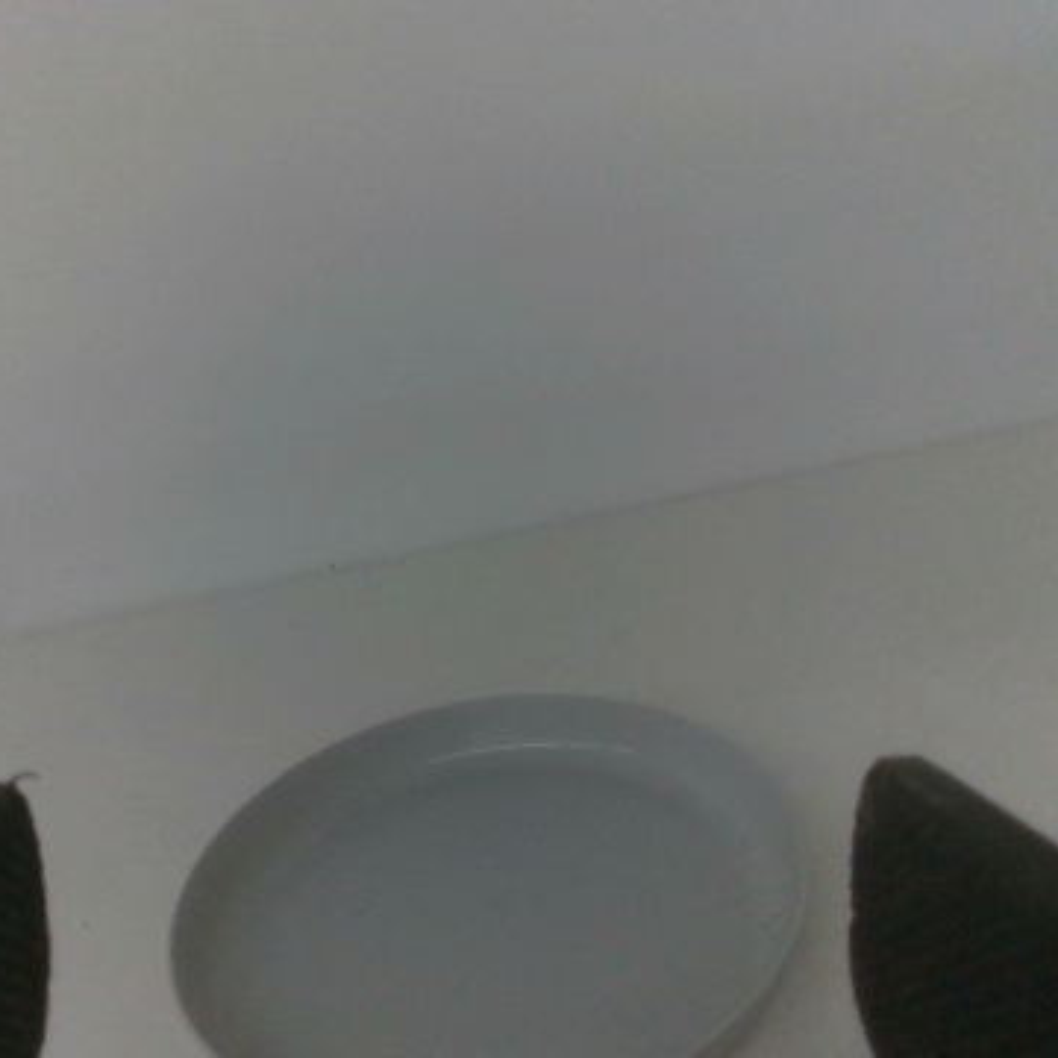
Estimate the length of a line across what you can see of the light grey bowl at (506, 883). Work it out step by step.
Actual span ≈ 18.8 cm
Opposite edges: (192, 877), (800, 877)
Span in pixels = 800 - 192 = 608 px
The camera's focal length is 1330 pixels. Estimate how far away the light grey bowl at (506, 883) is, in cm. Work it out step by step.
Distance = focal length · actual span / span in pixels = 1330 · 18.8 / 608 = 41.1 cm
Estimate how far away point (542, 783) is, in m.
0.46
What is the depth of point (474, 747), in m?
0.48
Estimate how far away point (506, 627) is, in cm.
56.9
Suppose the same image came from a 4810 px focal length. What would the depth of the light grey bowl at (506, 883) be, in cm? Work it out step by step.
Distance = focal length · actual span / span in pixels = 4810 · 18.8 / 608 = 148.7 cm
